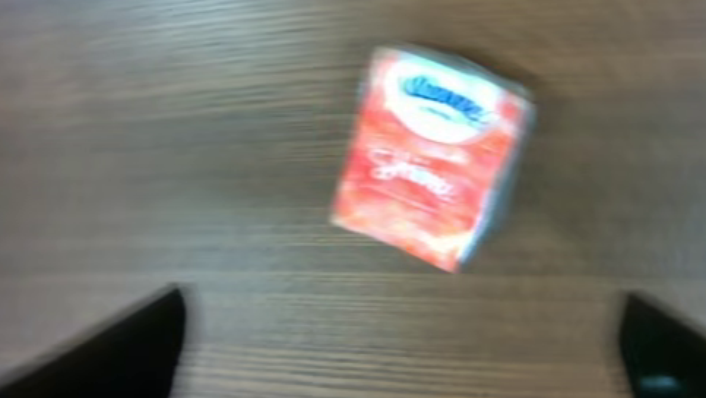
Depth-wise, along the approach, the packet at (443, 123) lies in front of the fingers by 85 mm.
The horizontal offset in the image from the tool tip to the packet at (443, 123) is 14 mm to the right.
